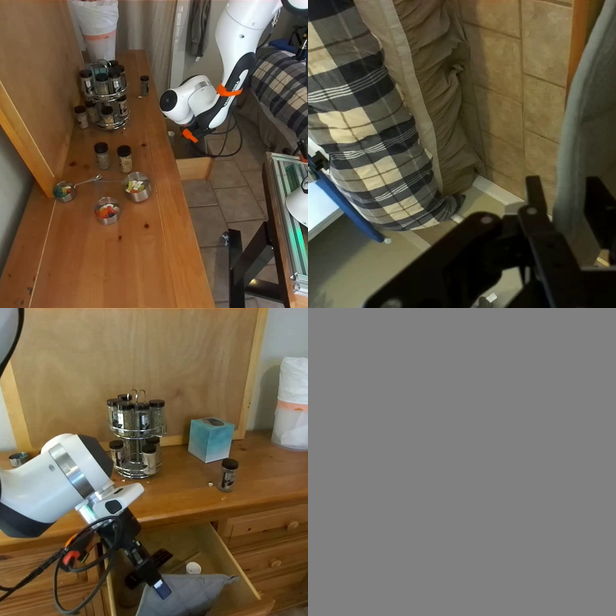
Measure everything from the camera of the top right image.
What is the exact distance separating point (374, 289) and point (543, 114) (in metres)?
2.220

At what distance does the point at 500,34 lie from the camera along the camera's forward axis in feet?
4.183

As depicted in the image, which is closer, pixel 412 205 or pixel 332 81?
pixel 332 81

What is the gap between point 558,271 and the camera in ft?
0.269

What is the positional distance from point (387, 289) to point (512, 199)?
1.993 metres

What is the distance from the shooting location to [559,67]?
1.169 metres

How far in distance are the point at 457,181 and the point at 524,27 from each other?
1.145 meters

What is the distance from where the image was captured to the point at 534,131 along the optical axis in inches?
59.51

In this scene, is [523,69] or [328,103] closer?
[328,103]

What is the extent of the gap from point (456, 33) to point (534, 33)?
0.416 metres

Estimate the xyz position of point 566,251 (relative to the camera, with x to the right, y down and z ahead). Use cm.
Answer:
(3.1, 2.9, 9.1)

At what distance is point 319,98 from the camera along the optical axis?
3.767ft

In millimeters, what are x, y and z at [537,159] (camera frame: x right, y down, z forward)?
(402, 31, 1643)

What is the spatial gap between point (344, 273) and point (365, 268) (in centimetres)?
17.0

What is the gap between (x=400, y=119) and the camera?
1354mm

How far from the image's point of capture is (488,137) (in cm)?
184.0

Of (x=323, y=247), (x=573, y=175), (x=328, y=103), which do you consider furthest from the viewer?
(x=323, y=247)

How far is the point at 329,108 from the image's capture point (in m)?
1.182

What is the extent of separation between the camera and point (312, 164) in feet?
5.633

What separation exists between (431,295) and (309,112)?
1.253 m

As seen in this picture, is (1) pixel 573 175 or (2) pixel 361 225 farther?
(2) pixel 361 225

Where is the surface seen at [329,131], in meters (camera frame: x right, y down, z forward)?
(-0.490, -0.085, 1.270)

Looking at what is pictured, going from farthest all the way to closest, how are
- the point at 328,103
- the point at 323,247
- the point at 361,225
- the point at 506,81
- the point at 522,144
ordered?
the point at 323,247 → the point at 361,225 → the point at 522,144 → the point at 506,81 → the point at 328,103
